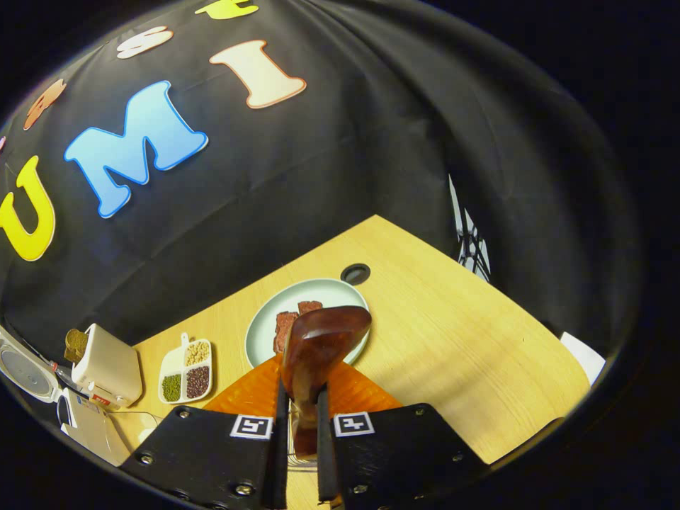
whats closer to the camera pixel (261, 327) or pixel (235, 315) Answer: pixel (261, 327)
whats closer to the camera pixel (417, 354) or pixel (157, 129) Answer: pixel (417, 354)
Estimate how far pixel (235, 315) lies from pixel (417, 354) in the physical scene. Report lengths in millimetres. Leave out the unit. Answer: 346
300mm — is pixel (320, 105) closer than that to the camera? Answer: No.
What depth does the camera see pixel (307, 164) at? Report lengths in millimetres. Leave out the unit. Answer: 510
